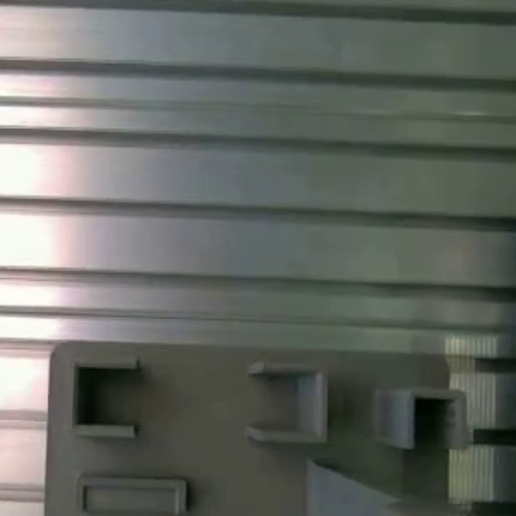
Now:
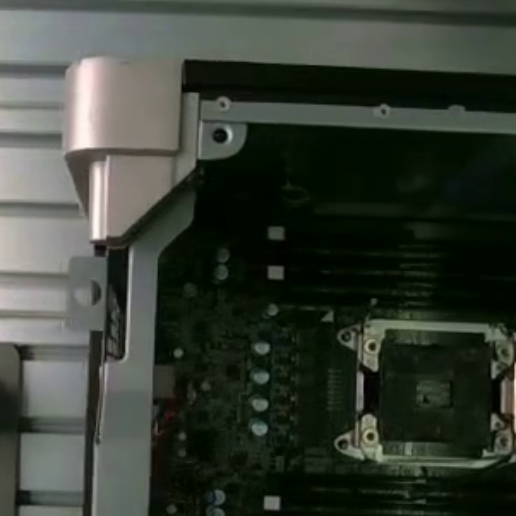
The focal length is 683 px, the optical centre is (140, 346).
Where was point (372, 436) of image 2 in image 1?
out of view
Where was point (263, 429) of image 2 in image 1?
out of view
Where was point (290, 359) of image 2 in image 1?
out of view
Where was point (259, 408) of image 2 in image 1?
out of view
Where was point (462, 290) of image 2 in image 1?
out of view
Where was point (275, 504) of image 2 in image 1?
out of view
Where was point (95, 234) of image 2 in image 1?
out of view
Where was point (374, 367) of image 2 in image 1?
out of view
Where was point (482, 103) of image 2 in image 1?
out of view
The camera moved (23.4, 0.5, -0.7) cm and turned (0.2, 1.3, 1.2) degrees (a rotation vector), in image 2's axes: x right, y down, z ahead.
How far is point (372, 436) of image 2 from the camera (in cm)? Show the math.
In image 1: out of view, so can't triangulate
Estimated depth ~ 35.2 cm
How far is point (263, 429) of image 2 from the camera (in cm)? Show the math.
In image 1: out of view, so can't triangulate
Estimated depth ~ 34.5 cm
